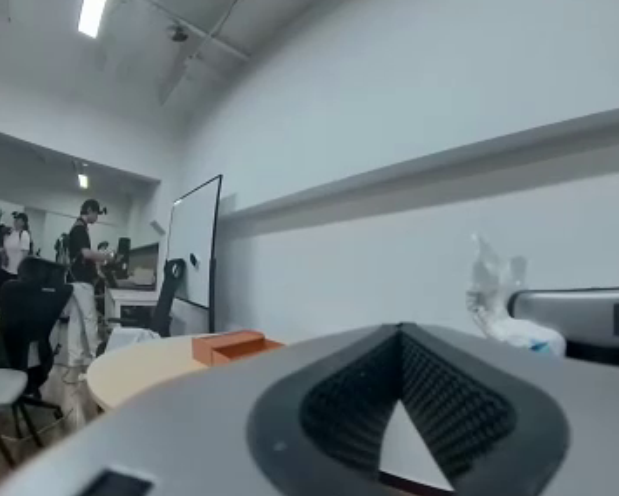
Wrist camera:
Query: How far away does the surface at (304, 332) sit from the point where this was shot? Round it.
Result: 1.56 m.
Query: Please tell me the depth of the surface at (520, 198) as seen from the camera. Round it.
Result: 0.72 m.
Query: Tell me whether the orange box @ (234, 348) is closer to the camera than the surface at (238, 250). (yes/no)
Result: Yes.
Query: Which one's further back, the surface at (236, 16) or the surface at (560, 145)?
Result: The surface at (236, 16).
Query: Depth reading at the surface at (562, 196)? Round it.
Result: 0.60 m.
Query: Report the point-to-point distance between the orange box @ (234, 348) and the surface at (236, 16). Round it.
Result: 2.56 m.
